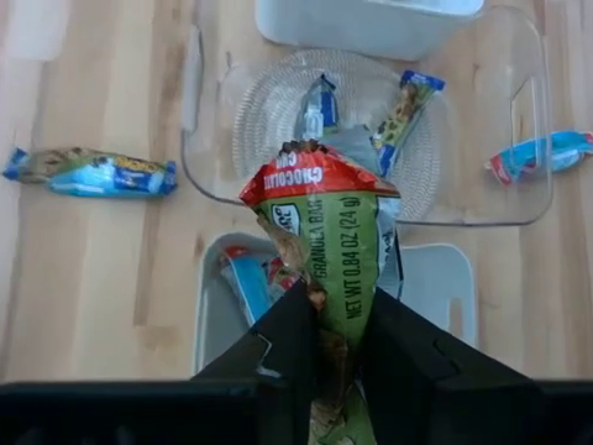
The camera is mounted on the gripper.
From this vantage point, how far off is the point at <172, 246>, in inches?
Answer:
13.3 in
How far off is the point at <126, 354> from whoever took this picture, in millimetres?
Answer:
318 mm
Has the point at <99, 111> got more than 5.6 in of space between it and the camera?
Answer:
Yep
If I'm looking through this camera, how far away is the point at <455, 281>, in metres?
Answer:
0.304 m
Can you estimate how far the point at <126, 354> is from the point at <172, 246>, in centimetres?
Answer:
9.3 cm
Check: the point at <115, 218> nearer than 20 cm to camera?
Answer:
Nope
